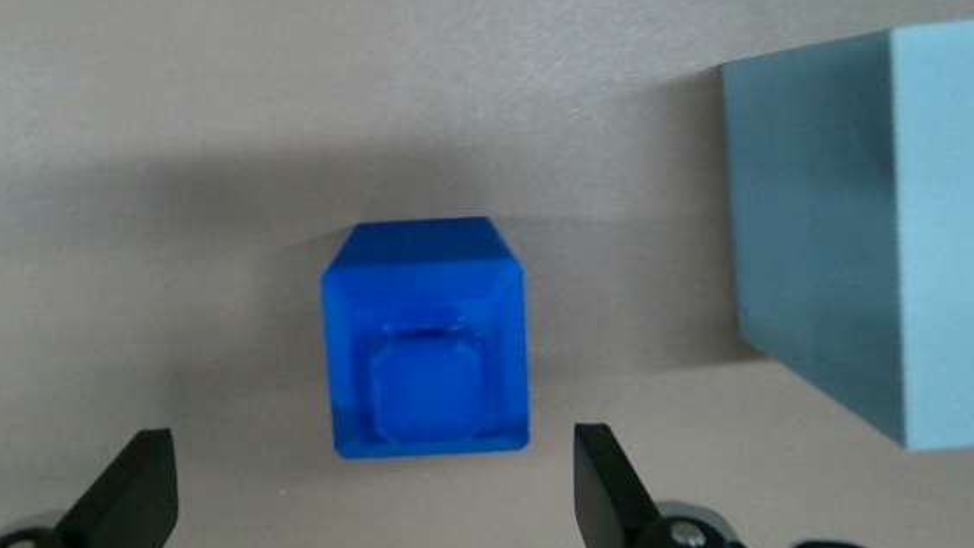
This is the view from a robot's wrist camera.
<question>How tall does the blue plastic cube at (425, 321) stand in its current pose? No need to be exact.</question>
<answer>76 millimetres</answer>
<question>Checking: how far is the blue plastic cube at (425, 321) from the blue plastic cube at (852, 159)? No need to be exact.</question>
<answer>102 millimetres</answer>
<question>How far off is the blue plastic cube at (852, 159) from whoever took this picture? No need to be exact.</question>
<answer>149 millimetres</answer>
